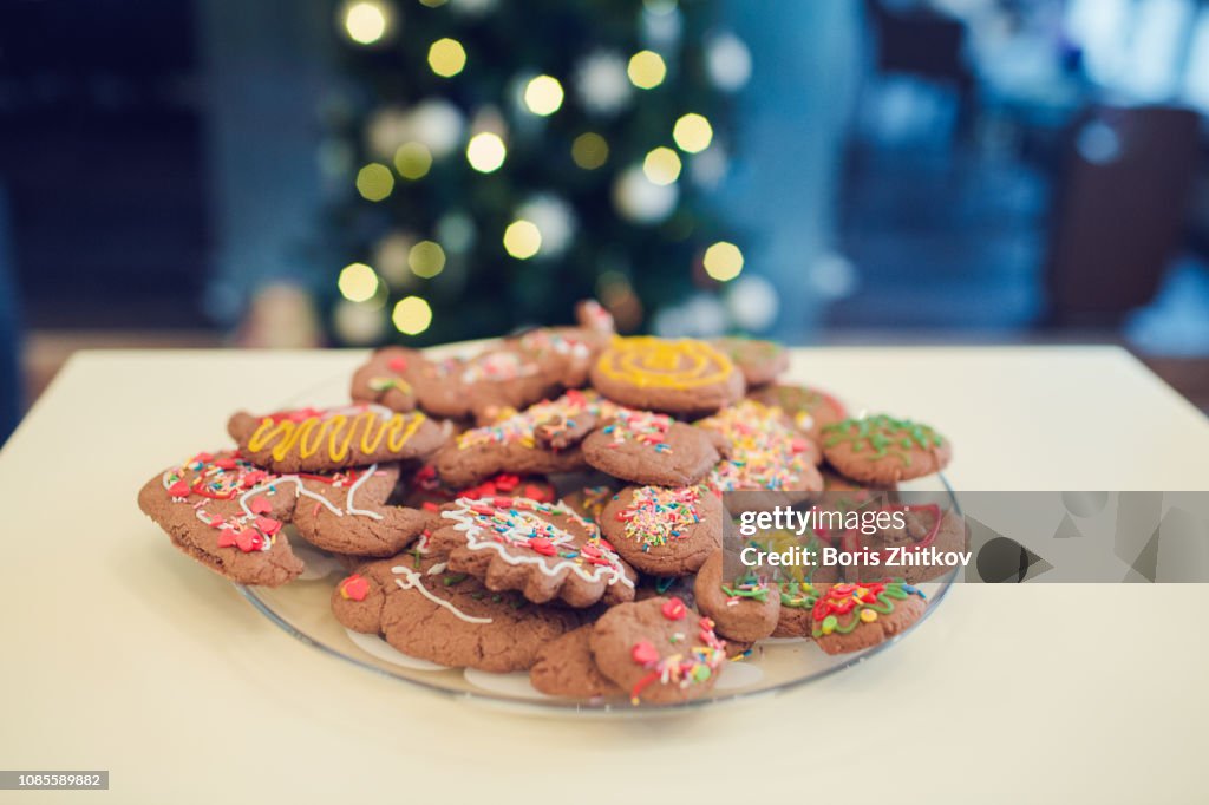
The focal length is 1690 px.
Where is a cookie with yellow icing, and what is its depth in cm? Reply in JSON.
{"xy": [334, 437], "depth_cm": 72.9}
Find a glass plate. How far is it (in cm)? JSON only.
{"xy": [516, 688], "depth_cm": 63.9}
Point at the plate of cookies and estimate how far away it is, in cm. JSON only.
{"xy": [561, 519], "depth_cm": 70.5}
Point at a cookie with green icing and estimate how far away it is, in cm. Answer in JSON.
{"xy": [886, 449], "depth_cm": 76.4}
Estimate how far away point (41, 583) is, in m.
0.714
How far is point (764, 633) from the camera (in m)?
0.651
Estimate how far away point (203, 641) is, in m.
0.684
